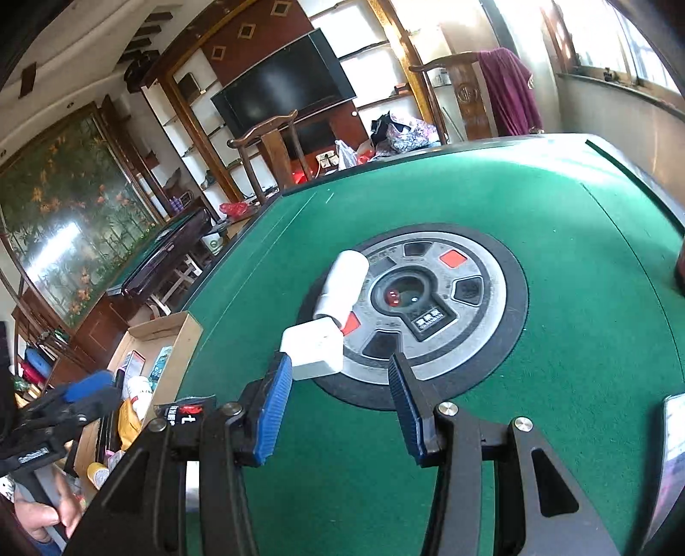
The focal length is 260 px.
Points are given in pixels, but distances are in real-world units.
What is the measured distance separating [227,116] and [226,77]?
1.410 feet

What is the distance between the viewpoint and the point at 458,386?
161 millimetres

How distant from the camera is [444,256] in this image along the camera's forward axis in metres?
0.259

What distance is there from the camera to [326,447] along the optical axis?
0.552 feet

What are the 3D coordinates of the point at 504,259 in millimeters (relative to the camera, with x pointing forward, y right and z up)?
(220, 159, 30)

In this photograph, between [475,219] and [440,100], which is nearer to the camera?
[475,219]

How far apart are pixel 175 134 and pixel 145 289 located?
206.9 cm

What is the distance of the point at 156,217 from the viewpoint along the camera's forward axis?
2.676 m

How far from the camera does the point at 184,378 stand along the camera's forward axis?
0.296 m

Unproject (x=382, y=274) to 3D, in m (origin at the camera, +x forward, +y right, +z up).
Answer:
(0.279, 0.046, 0.016)

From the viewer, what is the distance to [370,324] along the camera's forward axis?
23.8cm

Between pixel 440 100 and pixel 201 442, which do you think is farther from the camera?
pixel 440 100

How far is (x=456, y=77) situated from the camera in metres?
0.781

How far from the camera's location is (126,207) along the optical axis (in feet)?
7.476

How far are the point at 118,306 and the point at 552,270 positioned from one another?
3.102 metres

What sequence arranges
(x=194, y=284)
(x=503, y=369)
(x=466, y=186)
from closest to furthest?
(x=503, y=369) < (x=466, y=186) < (x=194, y=284)

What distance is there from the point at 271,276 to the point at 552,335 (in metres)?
0.356
